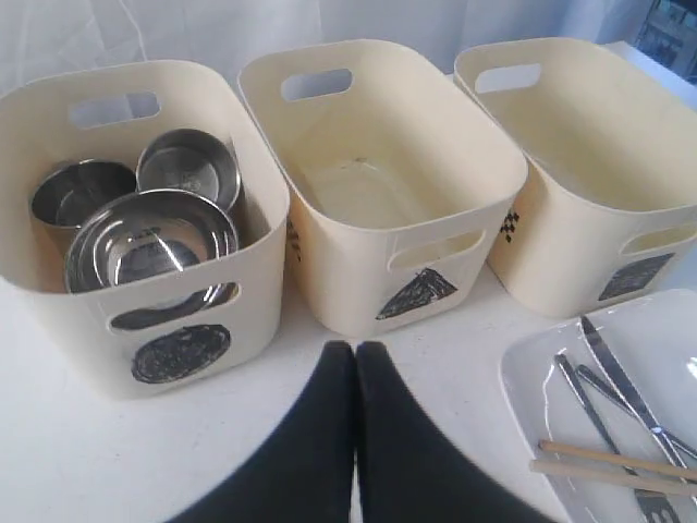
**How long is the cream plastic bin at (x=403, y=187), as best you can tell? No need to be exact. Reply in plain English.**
Judging from the image, the cream plastic bin at (x=403, y=187) is about 273 mm long.

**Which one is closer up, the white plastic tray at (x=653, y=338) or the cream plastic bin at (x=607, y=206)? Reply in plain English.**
Looking at the white plastic tray at (x=653, y=338) and the cream plastic bin at (x=607, y=206), what sits nearer the lens is the white plastic tray.

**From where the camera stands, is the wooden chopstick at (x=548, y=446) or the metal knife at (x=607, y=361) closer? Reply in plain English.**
In the comparison between the wooden chopstick at (x=548, y=446) and the metal knife at (x=607, y=361), the closer to the camera is the wooden chopstick.

